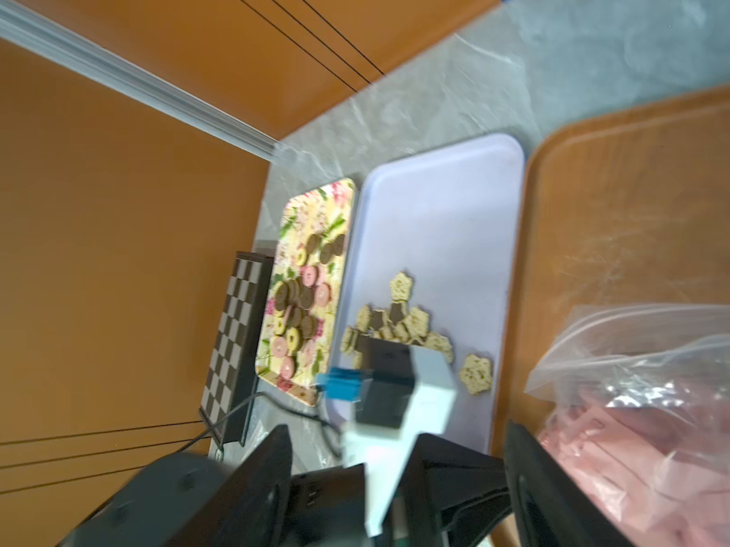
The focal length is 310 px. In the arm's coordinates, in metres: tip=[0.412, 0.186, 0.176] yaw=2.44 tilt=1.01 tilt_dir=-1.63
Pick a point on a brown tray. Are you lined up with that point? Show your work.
Brown tray: at (682, 188)
Going straight down, the gripper lands at: (564, 401)
Offset right in the picture ≈ 0.081 m
Offset up in the picture ≈ 0.121 m
Picture right, in the arm's axes = (cos(yaw), sin(yaw)) = (cos(2.44), sin(2.44)) = (-0.764, 0.645)
Picture up, in the arm's axes = (-sin(yaw), cos(yaw)) = (-0.645, -0.764)
Move = offset right · picture right + offset up · picture up = 0.081 · (-0.764, 0.645) + 0.121 · (-0.645, -0.764) = (-0.140, -0.040) m
Target = tip + move = (0.412, 0.186) + (-0.140, -0.040) = (0.272, 0.146) m
Length of the move = √((-0.140)² + (-0.040)²) = 0.146 m
Lined up (within 0.02 m)? 0.146 ≥ 0.02, so no
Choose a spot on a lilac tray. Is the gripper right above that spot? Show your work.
Lilac tray: at (444, 211)
Going straight down, the gripper lands at: (564, 401)
Offset right in the picture ≈ -0.100 m
Offset up in the picture ≈ 0.164 m
Picture right, in the arm's axes = (cos(yaw), sin(yaw)) = (cos(2.44), sin(2.44)) = (-0.764, 0.645)
Picture up, in the arm's axes = (-sin(yaw), cos(yaw)) = (-0.645, -0.764)
Move = offset right · picture right + offset up · picture up = -0.100 · (-0.764, 0.645) + 0.164 · (-0.645, -0.764) = (-0.029, -0.190) m
Target = tip + move = (0.412, 0.186) + (-0.029, -0.190) = (0.383, -0.004) m
Length of the move = √((-0.029)² + (-0.190)²) = 0.192 m
Lined up (within 0.02 m)? 0.192 ≥ 0.02, so no
